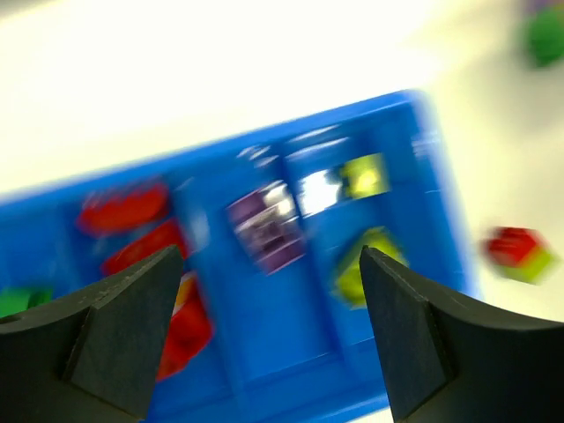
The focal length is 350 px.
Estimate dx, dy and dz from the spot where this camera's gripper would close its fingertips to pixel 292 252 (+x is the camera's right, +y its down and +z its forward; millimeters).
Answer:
(12, 12, 113)

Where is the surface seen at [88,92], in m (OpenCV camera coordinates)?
(-0.164, -0.099, 0.286)

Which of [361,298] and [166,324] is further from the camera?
[361,298]

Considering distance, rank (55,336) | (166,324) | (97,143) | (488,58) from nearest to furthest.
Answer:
(55,336) < (166,324) < (97,143) < (488,58)

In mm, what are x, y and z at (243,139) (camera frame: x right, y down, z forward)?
(-26, -45, 215)

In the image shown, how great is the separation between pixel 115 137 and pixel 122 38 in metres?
0.085

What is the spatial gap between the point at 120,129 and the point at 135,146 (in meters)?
0.019

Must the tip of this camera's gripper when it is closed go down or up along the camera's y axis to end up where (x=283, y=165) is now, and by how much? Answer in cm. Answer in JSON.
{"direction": "up", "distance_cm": 5.8}

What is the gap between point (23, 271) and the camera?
279mm

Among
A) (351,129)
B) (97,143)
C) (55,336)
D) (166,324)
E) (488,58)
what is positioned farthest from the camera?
(488,58)

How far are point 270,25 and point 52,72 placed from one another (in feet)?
0.615

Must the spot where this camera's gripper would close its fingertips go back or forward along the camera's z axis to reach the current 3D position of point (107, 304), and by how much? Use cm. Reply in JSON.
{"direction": "back", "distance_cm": 6.0}

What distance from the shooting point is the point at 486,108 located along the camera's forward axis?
0.323 meters

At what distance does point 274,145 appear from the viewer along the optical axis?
0.228 meters

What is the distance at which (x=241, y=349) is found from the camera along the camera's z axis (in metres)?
0.295

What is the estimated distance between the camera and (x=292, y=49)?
0.304 meters

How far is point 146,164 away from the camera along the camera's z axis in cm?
20.9

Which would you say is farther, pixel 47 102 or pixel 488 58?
pixel 488 58

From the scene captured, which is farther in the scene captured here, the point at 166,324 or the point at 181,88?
the point at 181,88

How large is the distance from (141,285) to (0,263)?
0.819 ft

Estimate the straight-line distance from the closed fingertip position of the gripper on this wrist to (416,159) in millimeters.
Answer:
142

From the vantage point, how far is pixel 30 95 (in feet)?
0.920

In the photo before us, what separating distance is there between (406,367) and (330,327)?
0.214 metres

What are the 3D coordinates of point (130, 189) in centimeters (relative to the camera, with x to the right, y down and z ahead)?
(-11.7, -1.7, 26.0)

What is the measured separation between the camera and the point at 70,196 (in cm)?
20.6

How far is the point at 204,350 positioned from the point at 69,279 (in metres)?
0.126

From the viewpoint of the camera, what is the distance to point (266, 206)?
26.3 cm
